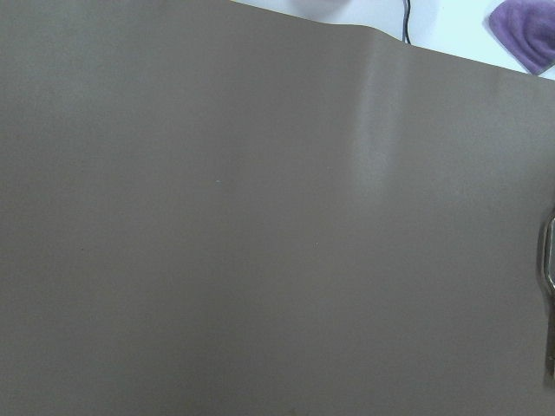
Question: point (290,108) further from lens than point (390,365)
a: No
b: Yes
Answer: b

Question: Is point (341,186) less than 35 inches away from where the picture was taken?
a: Yes
b: No
Answer: a

Question: Which has the larger distance to the camera, point (284,306) or point (511,87)?
a: point (511,87)
b: point (284,306)
Answer: a

Question: I'd like to know the distance between point (290,108) and point (341,186).
a: 2.7 inches
b: 8.7 inches
c: 4.0 inches
d: 5.9 inches
Answer: c

Question: Estimate how far from the lens point (159,122) is.
a: 35.9 inches
b: 16.9 inches
Answer: b

Question: What's the length of the vector from point (284,306) to point (159,122)?
a: 9.1 inches
b: 33.0 inches
c: 17.4 inches
d: 4.8 inches
Answer: a

Question: Tell me the distance from the camera to point (140,240).
a: 7.9 inches
b: 15.6 inches
c: 30.6 inches
Answer: b

